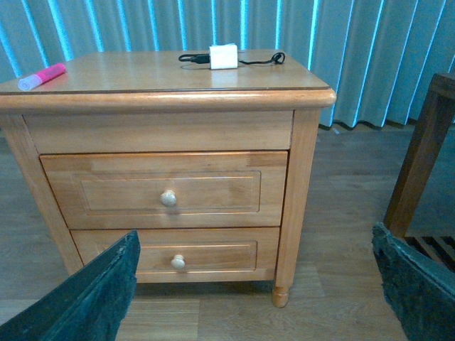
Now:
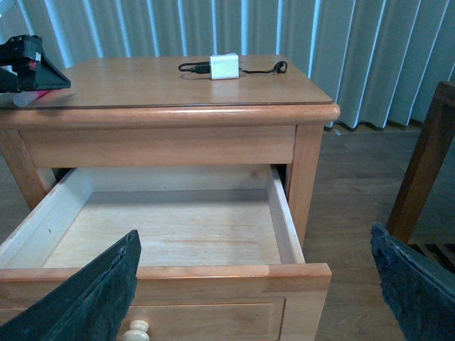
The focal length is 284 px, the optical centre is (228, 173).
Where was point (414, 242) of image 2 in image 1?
[411, 235]
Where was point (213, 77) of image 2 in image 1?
[212, 66]
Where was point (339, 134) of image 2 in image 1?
[338, 133]
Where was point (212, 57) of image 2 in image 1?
[211, 47]
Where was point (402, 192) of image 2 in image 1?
[399, 184]
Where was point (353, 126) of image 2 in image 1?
[352, 125]
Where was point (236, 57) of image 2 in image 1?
[235, 47]
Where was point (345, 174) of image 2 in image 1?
[344, 170]
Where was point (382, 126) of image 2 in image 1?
[381, 125]
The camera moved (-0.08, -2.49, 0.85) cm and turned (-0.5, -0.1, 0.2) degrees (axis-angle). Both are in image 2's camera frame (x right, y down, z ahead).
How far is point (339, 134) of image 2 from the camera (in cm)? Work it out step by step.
Match in image 1: (338, 133)
Lens distortion: small
With the camera's turn undone = (338, 133) rotated by (0.5, 0.1, -0.2) degrees = (339, 130)
Disparity in y = 130 - 134 = -4 px, too small to triangulate
Depth by eye ~ 149.4 cm
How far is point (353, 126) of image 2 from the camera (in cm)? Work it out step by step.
Match in image 1: (352, 125)
Lens distortion: small
With the camera's turn undone = (352, 125) rotated by (0.5, 0.1, -0.2) degrees = (353, 122)
Disparity in y = 122 - 126 = -4 px, too small to triangulate
Depth by eye ~ 152.9 cm
